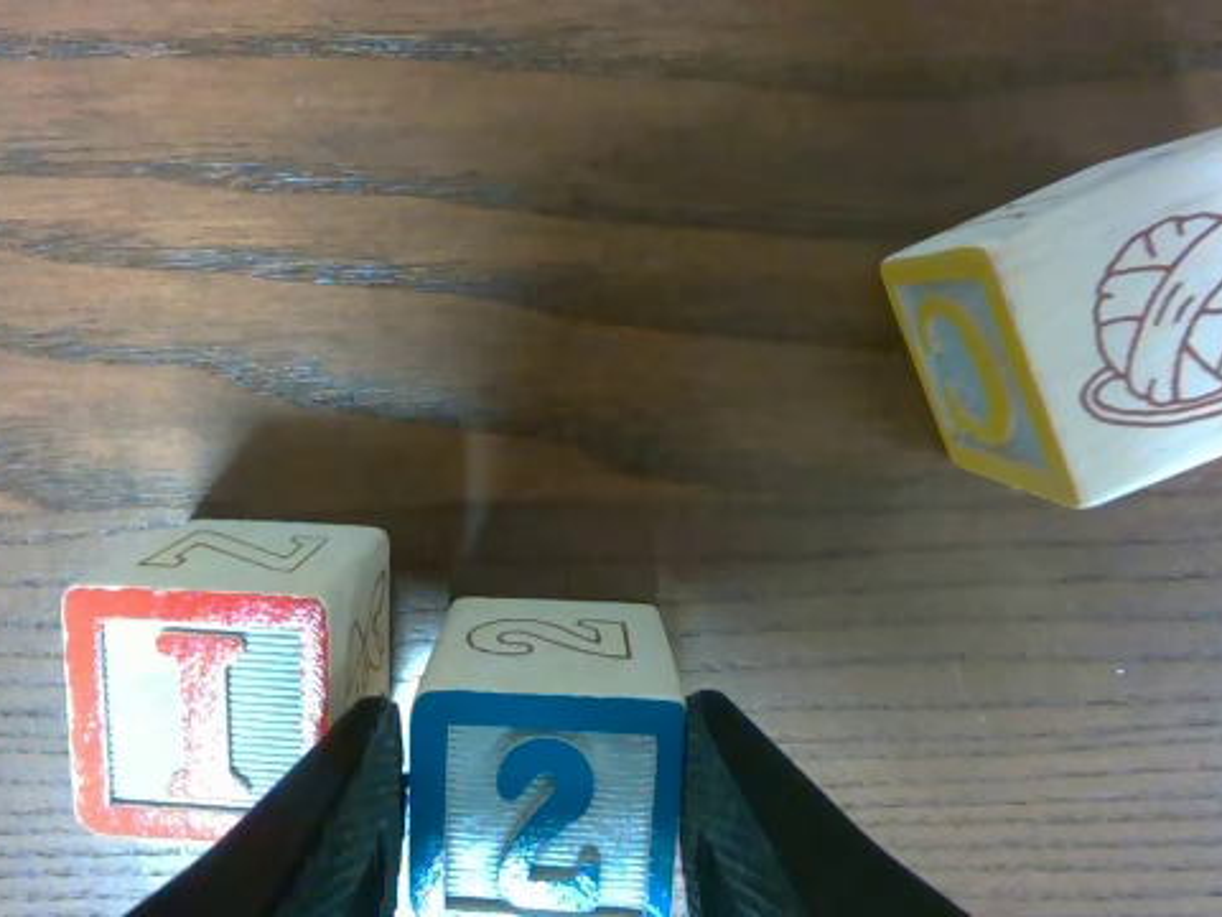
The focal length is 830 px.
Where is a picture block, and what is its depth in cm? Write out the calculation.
Position in the image: (551, 701)
Opposite edges: (413, 755), (680, 758)
Span in pixels = √((680 - 413)² + (758 - 755)²) = 267 px
Actual span ≈ 2.8 cm
Depth = focal length × actual span / span in pixels = 830 × 2.8 / 267 = 8.7 cm
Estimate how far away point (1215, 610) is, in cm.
11.3
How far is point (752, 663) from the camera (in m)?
0.118
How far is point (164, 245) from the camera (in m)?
0.112
